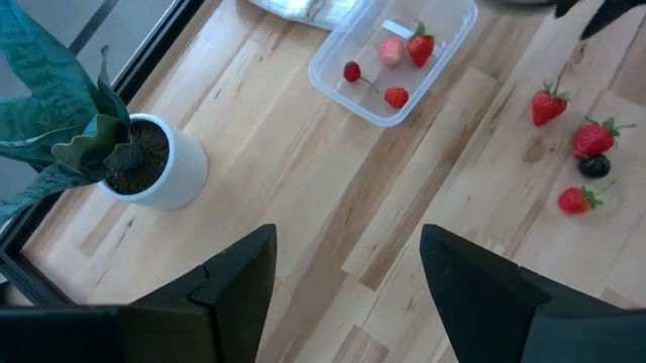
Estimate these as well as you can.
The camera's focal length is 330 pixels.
TCP move to the small strawberry seen at column 420, row 45 (L/R, U/D, F/B):
0.097m right; 0.077m up; 0.305m forward.
gripper lateral delta to the dark cherry:
0.261m right.
the dark cherry distance along gripper axis:
0.217m.
